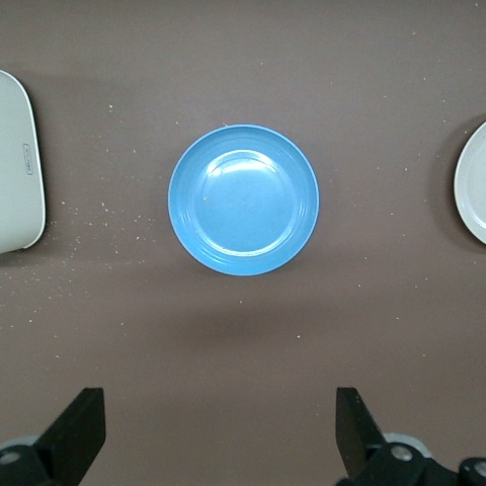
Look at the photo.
the blue plate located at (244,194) sideways correction	0.007 m to the right
in-hand camera vertical offset from the tool axis to the blue plate	0.101 m up
